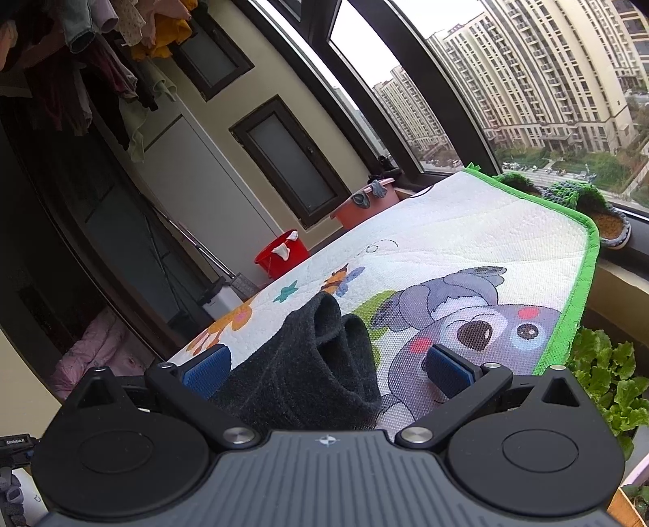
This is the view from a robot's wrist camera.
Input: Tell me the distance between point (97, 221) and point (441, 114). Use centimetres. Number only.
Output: 219.9
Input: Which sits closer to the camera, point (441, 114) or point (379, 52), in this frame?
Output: point (441, 114)
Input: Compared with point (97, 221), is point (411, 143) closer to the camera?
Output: Yes.
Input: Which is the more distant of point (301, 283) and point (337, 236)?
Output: point (337, 236)
